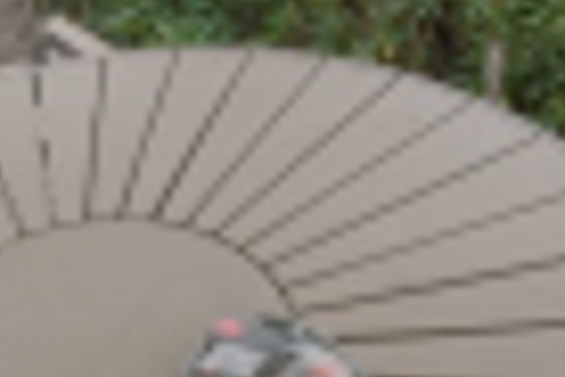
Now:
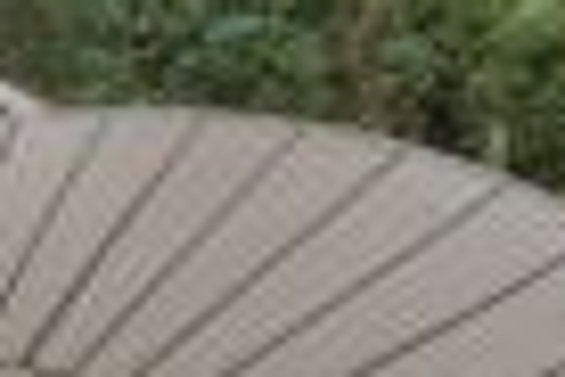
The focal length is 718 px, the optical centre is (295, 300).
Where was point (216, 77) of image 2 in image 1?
[235, 1]
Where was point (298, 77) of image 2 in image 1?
[312, 2]
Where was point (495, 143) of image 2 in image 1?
[492, 61]
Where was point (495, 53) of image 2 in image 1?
out of view
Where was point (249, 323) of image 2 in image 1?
[296, 192]
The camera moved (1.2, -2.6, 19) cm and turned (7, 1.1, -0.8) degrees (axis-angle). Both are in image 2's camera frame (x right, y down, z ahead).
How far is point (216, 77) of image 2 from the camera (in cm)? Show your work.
Same point in image 1: (235, 1)
Lens distortion: too large to triangulate
Estimated depth ≈ 220.3 cm
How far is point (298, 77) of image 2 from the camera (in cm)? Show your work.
Same point in image 1: (312, 2)
Lens distortion: too large to triangulate
Estimated depth ≈ 196.1 cm
